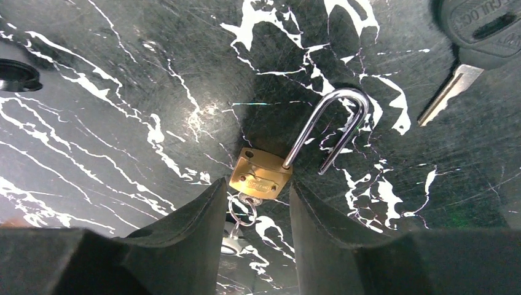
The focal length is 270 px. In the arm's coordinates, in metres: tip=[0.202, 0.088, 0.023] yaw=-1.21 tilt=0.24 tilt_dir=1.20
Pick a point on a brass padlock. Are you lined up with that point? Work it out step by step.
Brass padlock: pixel (263, 171)
Going straight down, the gripper lands at: (246, 181)
Offset right in the image ≈ 0.009 m
Offset up in the image ≈ 0.009 m
Image right, in the arm's axes = (cos(yaw), sin(yaw)) = (cos(-1.21), sin(-1.21)) = (0.353, -0.936)
Image up, in the arm's axes = (-sin(yaw), cos(yaw)) = (0.936, 0.353)
Move = offset right × image right + offset up × image up = 0.009 × (0.353, -0.936) + 0.009 × (0.936, 0.353) = (0.012, -0.005) m
New position = tip + move = (0.202, 0.088) + (0.012, -0.005) = (0.214, 0.083) m
Distance to move = √(0.012² + (-0.005)²) = 0.013 m
Lined up (within 0.02 m)? 0.013 < 0.02, so yes
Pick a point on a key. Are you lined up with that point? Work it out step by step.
Key: pixel (480, 24)
Going straight down, the gripper lands at: (246, 181)
Offset right in the image ≈ 0.082 m
Offset up in the image ≈ 0.084 m
Image right, in the arm's axes = (cos(yaw), sin(yaw)) = (cos(-1.21), sin(-1.21)) = (0.353, -0.936)
Image up, in the arm's axes = (-sin(yaw), cos(yaw)) = (0.936, 0.353)
Move = offset right × image right + offset up × image up = 0.082 × (0.353, -0.936) + 0.084 × (0.936, 0.353) = (0.108, -0.047) m
New position = tip + move = (0.202, 0.088) + (0.108, -0.047) = (0.310, 0.041) m
Distance to move = √(0.108² + (-0.047)²) = 0.118 m
Lined up (within 0.02 m)? 0.118 ≥ 0.02, so no
